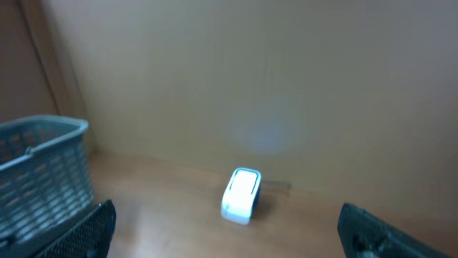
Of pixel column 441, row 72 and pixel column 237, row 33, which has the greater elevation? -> pixel column 237, row 33
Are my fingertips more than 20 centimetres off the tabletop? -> yes
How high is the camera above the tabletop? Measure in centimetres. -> around 51.2 centimetres
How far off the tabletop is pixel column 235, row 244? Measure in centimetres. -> around 0.0 centimetres
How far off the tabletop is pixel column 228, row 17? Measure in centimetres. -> around 54.1 centimetres
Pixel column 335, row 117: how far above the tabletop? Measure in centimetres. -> around 28.3 centimetres
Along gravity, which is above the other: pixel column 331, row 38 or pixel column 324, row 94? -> pixel column 331, row 38
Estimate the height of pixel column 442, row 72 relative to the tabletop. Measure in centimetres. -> around 40.9 centimetres
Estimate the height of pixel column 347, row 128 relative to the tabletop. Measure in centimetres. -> around 25.6 centimetres
